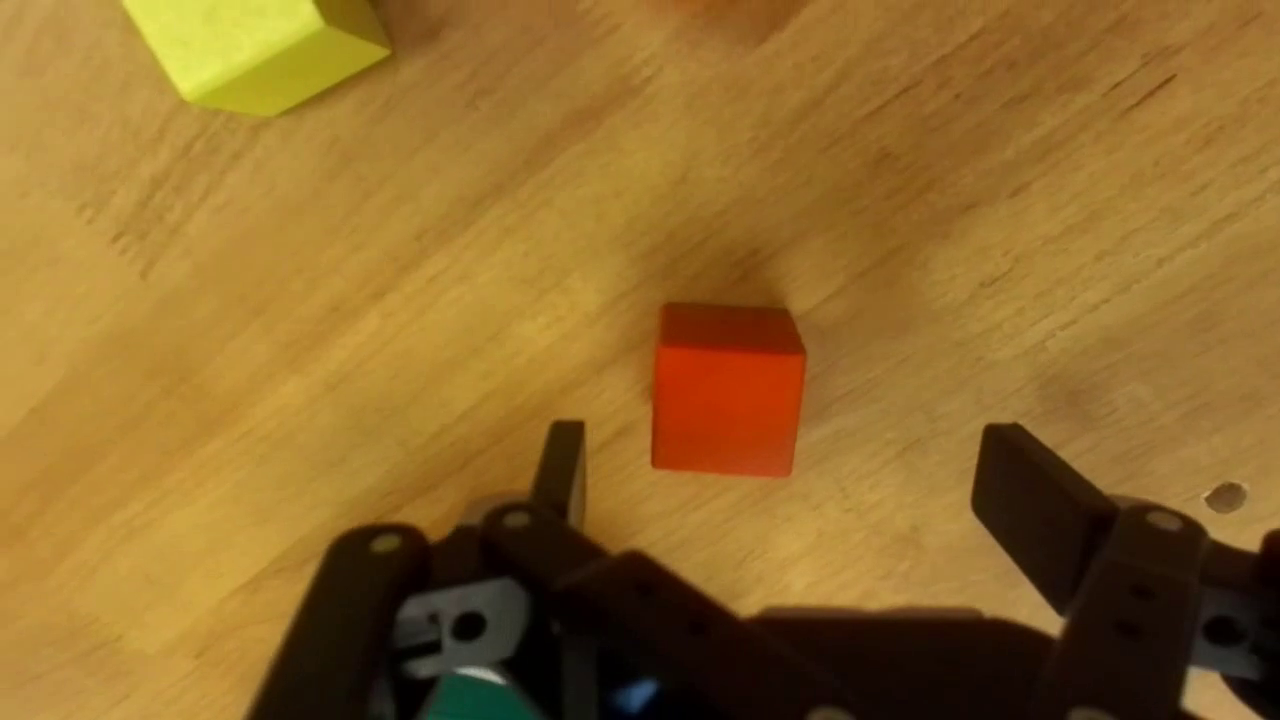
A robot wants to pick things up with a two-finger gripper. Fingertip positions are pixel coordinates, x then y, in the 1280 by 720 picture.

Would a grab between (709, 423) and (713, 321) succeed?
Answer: No

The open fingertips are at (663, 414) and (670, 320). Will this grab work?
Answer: No

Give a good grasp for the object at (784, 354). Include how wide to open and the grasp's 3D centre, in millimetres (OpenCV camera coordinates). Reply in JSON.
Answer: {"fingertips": [[611, 367], [832, 380]], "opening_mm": 55, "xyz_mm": [20, 2, 184]}

